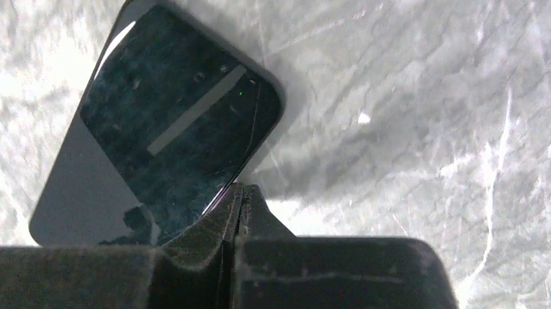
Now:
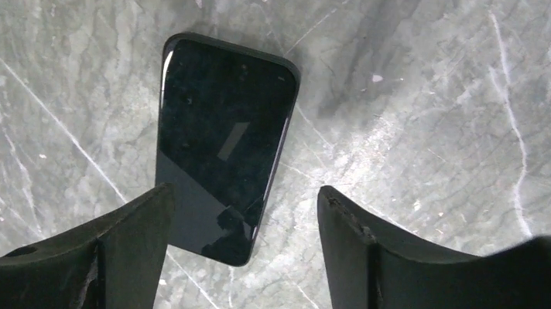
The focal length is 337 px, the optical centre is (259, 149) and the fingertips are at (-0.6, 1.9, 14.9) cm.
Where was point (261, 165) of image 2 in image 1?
[199, 193]
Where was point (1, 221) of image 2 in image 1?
out of view
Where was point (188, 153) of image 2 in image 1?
[111, 141]
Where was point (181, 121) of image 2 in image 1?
[115, 105]
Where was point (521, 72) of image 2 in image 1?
[516, 160]
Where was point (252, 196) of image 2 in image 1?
[175, 225]
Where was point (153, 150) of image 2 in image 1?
[59, 124]
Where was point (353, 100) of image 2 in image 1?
[328, 136]
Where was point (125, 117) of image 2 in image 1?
[30, 70]
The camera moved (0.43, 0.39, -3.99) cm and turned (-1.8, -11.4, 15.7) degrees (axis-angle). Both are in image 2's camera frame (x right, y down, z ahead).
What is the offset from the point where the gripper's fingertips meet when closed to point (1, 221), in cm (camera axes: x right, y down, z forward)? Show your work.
Same point in image 1: out of view, so can't triangulate
Depth ≈ 27.9 cm
Right of the camera ≈ -21.7 cm
Down from the camera ≈ 6.1 cm
From the fingertips = (right, down, depth) − fingertips = (-21.7, 6.1, 27.9) − (-0.6, 1.9, 14.9) = (-21.1, 4.2, 13.0) cm
Would closing now pinch that exact spot? no
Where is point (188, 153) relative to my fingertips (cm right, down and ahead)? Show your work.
Same point in image 1: (111, 141)
Lens distortion: small
With the camera's turn undone = (111, 141) rotated by (1.8, 11.4, -15.7) degrees = (186, 160)
Disparity in y = 160 − 153 = 7 px, too small to triangulate
Depth ≈ 19.6 cm
Right of the camera = (x − centre x) × depth ÷ focal length = (188 − 259) × 19.6 ÷ 337 = -4.1 cm
Down from the camera = (y − centre y) × depth ÷ focal length = (153 − 149) × 19.6 ÷ 337 = 0.2 cm
From the fingertips = (right, down, depth) − fingertips = (-4.1, 0.2, 19.6) − (-0.6, 1.9, 14.9) = (-3.5, -1.7, 4.7) cm
Would closing now pinch that exact spot? no
